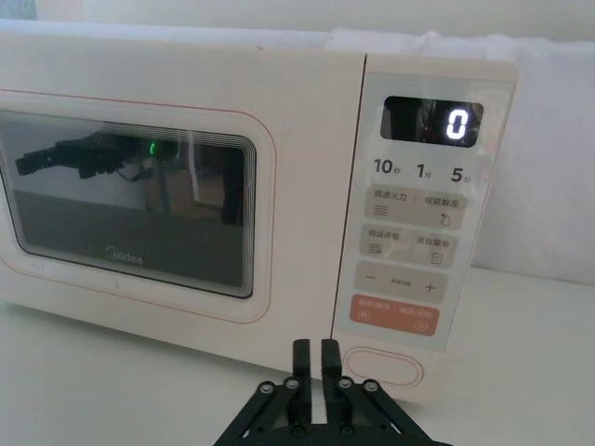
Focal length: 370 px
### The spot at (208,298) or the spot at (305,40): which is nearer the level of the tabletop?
the spot at (208,298)

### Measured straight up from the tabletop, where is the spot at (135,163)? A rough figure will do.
168 millimetres

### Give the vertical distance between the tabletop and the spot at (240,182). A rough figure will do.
166 millimetres

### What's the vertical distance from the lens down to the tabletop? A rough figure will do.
240 millimetres

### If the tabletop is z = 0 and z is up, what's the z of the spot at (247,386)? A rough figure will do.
0 millimetres

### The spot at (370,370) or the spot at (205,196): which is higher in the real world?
the spot at (205,196)

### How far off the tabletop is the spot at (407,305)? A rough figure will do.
100 millimetres

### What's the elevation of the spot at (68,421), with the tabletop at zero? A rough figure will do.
0 millimetres

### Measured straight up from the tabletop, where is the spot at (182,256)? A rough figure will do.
99 millimetres

